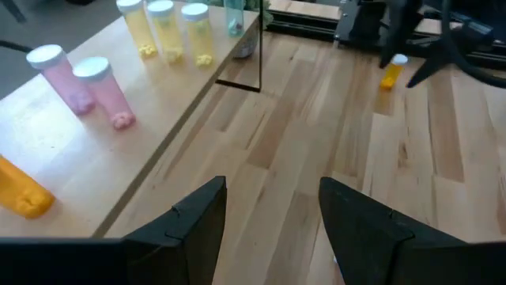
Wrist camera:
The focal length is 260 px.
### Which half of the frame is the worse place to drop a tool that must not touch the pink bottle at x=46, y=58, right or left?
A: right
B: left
B

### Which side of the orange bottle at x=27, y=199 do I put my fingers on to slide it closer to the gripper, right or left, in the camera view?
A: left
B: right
A

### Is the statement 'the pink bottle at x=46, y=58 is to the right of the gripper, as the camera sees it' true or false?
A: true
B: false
B

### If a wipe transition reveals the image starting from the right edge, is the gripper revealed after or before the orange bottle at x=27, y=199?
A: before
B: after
A

